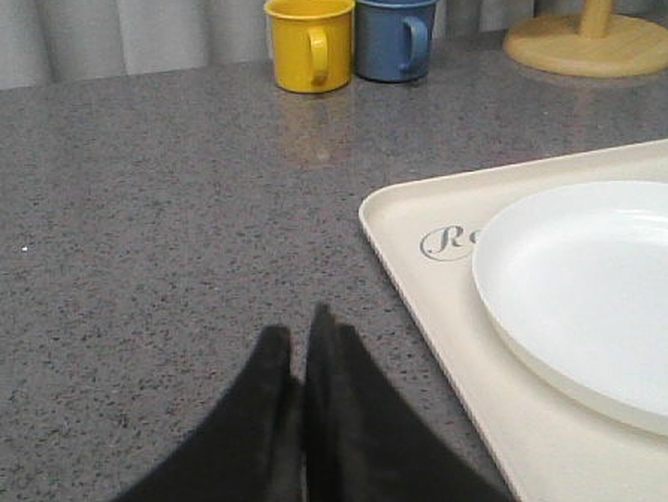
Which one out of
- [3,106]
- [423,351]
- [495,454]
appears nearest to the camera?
[495,454]

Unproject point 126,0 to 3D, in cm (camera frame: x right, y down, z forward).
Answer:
(-18.1, -21.8, 62.6)

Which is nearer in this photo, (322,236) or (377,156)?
(322,236)

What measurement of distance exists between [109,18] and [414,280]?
1.370 ft

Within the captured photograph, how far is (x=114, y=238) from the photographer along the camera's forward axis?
1.415 feet

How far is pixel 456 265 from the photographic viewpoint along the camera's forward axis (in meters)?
0.396

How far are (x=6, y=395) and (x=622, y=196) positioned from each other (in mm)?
335

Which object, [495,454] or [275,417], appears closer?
[275,417]

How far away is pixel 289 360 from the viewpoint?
0.111 metres

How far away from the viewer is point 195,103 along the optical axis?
602 millimetres

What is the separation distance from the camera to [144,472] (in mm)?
295

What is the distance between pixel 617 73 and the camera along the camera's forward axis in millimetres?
616

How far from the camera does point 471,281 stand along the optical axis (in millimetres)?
384

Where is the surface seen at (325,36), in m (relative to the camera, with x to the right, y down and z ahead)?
(-0.007, -0.170, 0.574)

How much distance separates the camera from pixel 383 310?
0.370 metres

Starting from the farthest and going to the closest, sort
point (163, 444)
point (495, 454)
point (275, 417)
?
point (163, 444) → point (495, 454) → point (275, 417)

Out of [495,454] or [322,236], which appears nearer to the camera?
[495,454]

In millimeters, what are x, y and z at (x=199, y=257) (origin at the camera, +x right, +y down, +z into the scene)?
(-76, 4, 413)

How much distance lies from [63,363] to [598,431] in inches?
9.24

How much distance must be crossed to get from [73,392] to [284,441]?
0.263 meters

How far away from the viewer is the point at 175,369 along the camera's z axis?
0.337 m

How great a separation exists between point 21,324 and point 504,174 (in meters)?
0.293

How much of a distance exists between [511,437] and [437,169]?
0.233 m
